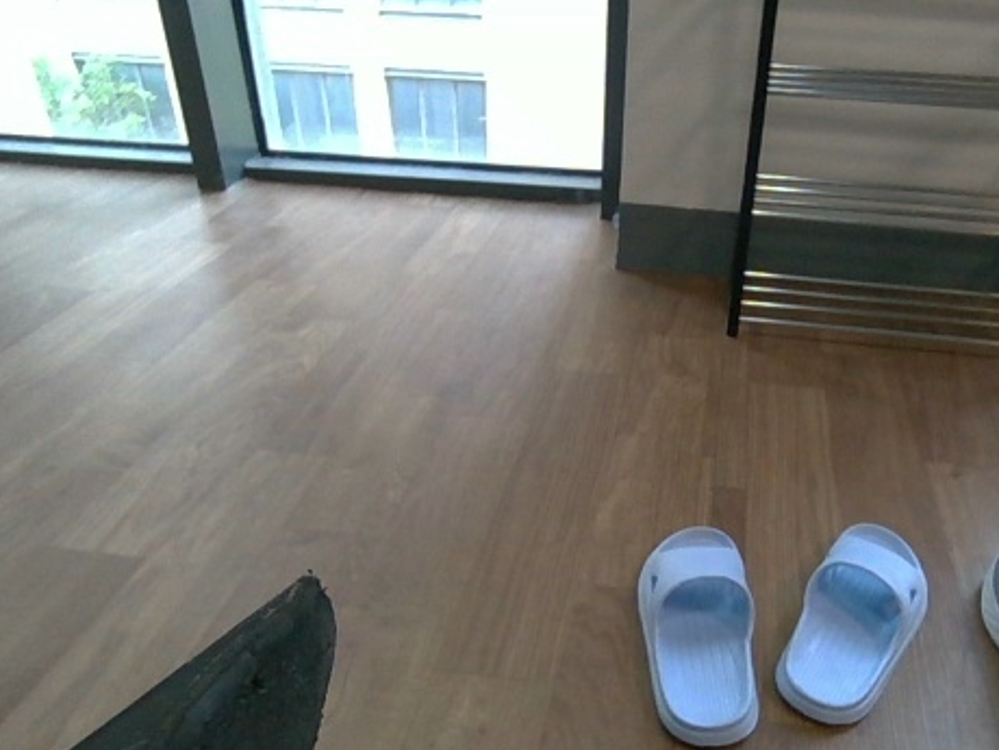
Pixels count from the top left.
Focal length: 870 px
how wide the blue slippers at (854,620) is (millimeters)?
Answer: 97 millimeters
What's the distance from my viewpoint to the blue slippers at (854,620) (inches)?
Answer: 30.3 inches
